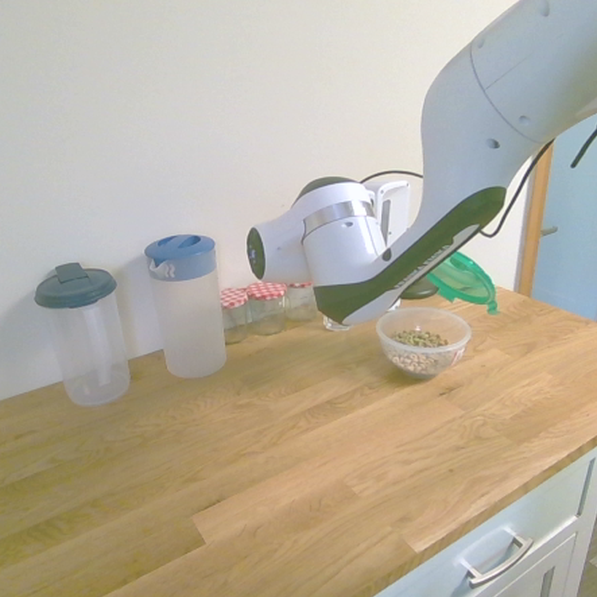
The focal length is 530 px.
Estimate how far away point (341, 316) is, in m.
0.615
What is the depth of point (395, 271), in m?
0.550
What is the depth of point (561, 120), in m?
0.423
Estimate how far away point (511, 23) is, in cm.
41.0
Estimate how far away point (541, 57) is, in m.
0.394
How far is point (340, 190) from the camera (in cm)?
62.5
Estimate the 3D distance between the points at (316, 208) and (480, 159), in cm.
21.3
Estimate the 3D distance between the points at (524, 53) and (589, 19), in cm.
4.4
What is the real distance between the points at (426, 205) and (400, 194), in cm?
28.6
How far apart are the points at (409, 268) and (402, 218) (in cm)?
26.8
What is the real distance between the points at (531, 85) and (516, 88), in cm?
1.0
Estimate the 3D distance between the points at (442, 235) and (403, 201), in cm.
29.6
